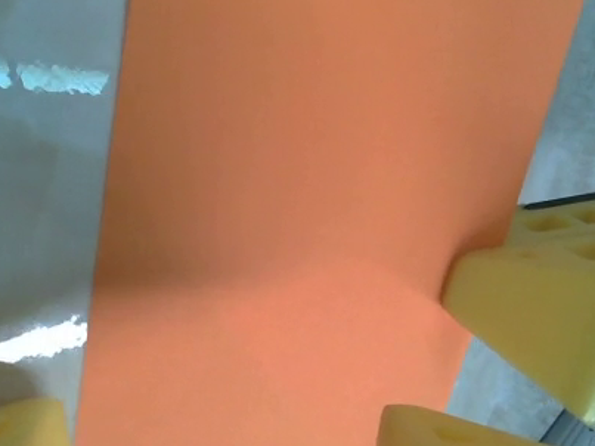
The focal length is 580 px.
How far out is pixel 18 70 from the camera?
0.07 meters

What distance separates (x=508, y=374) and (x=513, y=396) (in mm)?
32

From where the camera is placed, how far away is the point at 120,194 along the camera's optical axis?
9.2 centimetres

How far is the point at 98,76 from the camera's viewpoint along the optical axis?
0.08m

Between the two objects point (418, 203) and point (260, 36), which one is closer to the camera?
point (260, 36)

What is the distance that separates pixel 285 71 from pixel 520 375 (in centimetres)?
31.6

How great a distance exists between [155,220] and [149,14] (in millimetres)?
33

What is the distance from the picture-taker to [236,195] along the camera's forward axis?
10.2cm

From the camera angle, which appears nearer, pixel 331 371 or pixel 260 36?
pixel 260 36

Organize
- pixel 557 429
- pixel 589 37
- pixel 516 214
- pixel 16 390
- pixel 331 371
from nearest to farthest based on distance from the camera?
1. pixel 16 390
2. pixel 331 371
3. pixel 516 214
4. pixel 589 37
5. pixel 557 429

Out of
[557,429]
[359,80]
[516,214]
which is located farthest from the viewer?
[557,429]

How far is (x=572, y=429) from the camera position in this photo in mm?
575

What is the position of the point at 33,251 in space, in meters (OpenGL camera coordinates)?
(-0.039, -0.004, -0.082)

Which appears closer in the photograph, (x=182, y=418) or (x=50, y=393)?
(x=50, y=393)

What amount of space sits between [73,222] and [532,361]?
0.09 meters

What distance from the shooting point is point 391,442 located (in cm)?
9.1

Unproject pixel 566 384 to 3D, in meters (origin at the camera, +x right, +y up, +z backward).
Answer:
(0.050, -0.031, -0.117)

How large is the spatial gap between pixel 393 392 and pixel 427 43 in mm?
79

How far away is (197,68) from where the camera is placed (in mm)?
92

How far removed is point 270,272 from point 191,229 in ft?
0.06

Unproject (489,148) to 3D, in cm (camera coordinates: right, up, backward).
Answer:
(4.0, 1.6, -12.9)

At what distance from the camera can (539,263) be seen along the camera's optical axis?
4.67 inches

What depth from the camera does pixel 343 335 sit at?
0.418 feet
